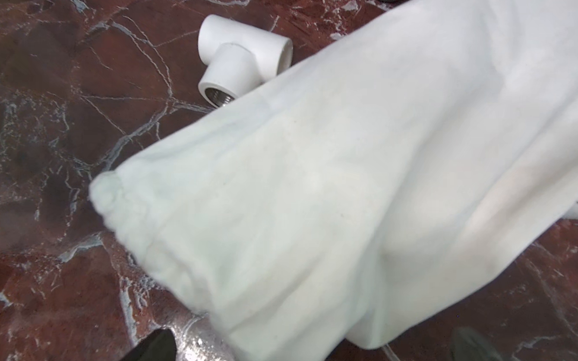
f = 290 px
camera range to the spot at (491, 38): 0.120 meters
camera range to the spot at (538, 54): 0.120 meters
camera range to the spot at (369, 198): 0.091 meters
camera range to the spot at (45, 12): 0.279 meters
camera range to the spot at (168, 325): 0.193 meters
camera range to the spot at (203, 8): 0.261 meters
